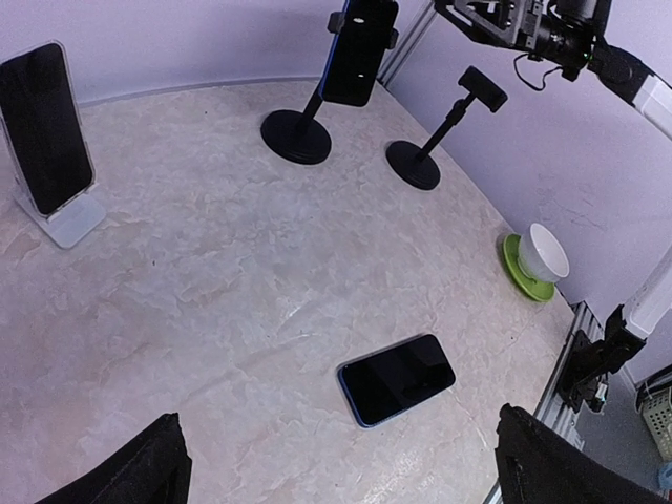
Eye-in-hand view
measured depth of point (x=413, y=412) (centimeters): 38.2
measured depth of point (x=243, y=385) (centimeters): 31.9
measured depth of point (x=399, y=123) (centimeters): 74.2
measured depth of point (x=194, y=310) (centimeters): 33.7
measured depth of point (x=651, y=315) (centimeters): 42.6
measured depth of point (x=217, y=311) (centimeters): 34.9
